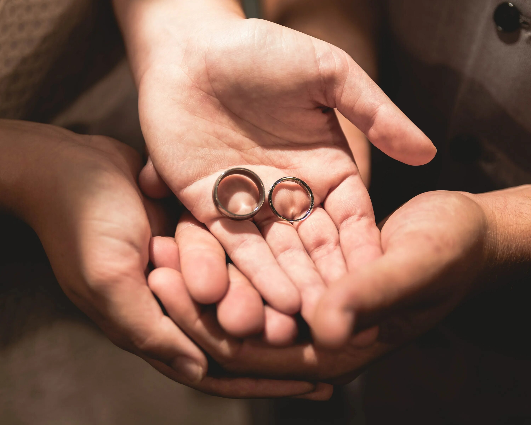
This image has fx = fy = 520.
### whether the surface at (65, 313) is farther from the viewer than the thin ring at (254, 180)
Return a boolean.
true

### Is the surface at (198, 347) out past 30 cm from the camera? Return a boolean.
false

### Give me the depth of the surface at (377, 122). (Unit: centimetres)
approx. 21.2 cm

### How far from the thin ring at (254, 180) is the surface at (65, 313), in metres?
approx. 0.121 m

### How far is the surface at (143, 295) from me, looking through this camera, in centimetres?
approx. 18.3 cm

